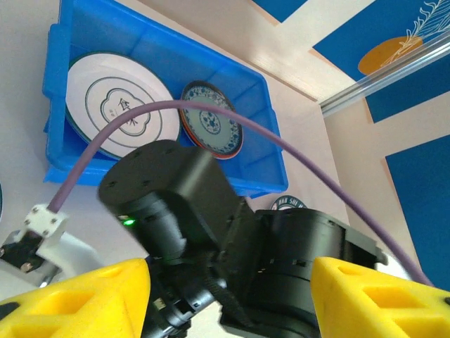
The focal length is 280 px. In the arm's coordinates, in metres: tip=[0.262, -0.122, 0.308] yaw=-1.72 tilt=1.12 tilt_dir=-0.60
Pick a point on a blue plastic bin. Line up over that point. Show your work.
Blue plastic bin: pixel (93, 24)
Going straight down, the gripper lands at: (47, 303)
Error right in the image ≈ -0.049 m (measured parallel to the ground, though from here the point appears right of the landing spot)
Error up in the image ≈ 0.339 m
Image right, in the arm's axes = (cos(yaw), sin(yaw)) = (cos(-1.72), sin(-1.72)) = (-0.149, -0.989)
Image up, in the arm's axes = (-sin(yaw), cos(yaw)) = (0.989, -0.149)
Move = error right × image right + error up × image up = -0.049 × (-0.149, -0.989) + 0.339 × (0.989, -0.149) = (0.343, -0.002) m
Goal = tip + move = (0.262, -0.122) + (0.343, -0.002) = (0.605, -0.124) m
Length of the move = √(0.343² + (-0.002)²) = 0.343 m
Lined up before the move (within 0.02 m)? 0.343 ≥ 0.02, so no
